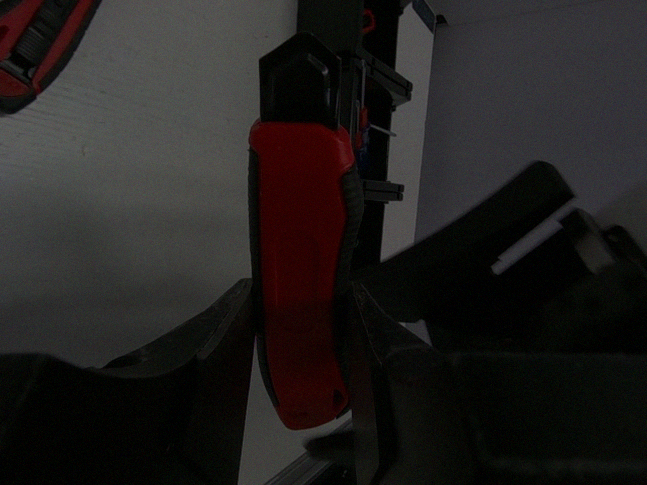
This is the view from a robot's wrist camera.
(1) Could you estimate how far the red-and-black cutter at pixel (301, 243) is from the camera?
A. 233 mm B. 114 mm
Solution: B
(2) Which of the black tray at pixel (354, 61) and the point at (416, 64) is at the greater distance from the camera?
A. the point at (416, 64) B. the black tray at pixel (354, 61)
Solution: A
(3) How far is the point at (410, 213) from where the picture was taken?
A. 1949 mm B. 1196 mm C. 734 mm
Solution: C
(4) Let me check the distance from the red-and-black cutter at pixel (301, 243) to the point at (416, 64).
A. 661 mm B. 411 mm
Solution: A
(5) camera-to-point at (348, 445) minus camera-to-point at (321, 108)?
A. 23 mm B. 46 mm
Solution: B
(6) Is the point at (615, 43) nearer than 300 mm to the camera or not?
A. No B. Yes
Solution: A
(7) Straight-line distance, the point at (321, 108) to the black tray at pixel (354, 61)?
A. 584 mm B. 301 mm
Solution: B
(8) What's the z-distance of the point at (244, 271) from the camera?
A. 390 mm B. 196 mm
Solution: A
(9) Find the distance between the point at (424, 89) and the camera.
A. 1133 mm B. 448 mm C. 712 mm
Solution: C
